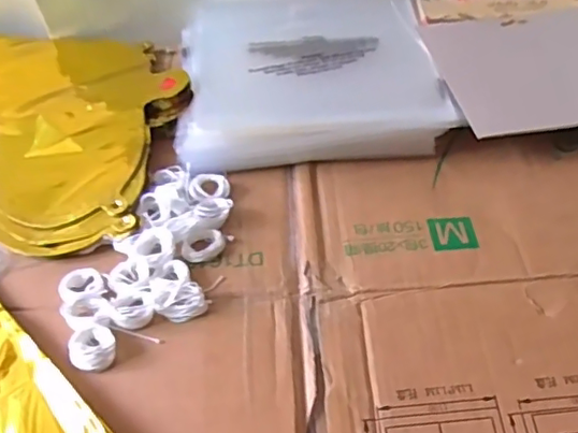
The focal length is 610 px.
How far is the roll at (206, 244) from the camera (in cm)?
43.0
